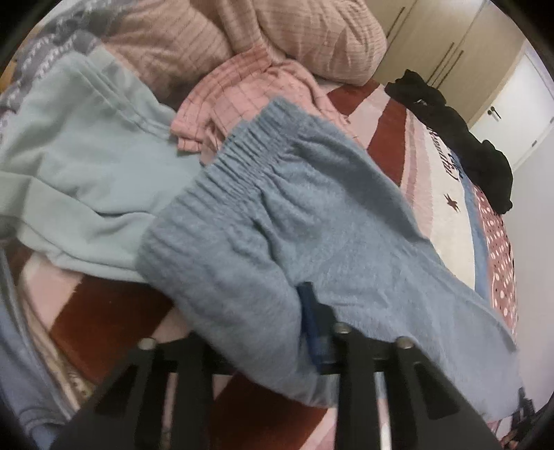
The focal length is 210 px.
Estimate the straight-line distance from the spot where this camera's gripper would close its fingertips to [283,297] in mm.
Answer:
35

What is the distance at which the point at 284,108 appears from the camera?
11.5cm

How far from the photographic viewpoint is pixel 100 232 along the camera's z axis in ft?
0.39

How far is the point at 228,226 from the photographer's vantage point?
10.3cm

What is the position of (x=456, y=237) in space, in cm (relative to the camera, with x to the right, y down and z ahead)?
(30.7, 0.9, 26.4)

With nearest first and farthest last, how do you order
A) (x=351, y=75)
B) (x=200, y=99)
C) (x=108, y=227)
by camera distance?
(x=108, y=227), (x=200, y=99), (x=351, y=75)

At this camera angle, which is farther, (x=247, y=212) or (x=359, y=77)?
(x=359, y=77)

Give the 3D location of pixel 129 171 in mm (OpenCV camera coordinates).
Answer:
(-123, -51, 143)

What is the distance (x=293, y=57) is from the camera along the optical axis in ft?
1.00

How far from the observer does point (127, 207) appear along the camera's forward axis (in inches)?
5.05

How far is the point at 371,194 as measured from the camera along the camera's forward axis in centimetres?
15.1

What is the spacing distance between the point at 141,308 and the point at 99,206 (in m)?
0.08

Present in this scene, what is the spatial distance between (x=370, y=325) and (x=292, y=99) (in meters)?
0.20

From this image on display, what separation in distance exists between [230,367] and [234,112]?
180 mm

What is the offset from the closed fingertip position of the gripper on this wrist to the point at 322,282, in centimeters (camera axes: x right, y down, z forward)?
(3.1, -0.1, 0.6)

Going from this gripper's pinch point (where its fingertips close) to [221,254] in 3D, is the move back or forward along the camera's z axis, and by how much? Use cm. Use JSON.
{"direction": "back", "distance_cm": 3.7}

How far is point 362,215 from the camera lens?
15.9 cm

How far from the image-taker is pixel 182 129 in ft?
0.57

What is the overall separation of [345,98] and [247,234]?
467 mm

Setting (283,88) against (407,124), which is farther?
(407,124)

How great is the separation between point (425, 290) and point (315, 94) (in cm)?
23.4

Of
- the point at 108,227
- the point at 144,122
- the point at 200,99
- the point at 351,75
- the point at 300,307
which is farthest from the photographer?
the point at 351,75

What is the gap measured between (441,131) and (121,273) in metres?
0.89

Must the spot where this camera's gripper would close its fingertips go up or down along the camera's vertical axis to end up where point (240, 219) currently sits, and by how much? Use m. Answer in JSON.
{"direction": "up", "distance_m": 0.042}

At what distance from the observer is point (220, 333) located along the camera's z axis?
0.08m

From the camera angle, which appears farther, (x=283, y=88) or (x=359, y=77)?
(x=359, y=77)

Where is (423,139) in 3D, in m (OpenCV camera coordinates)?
(0.408, -0.257, 0.439)
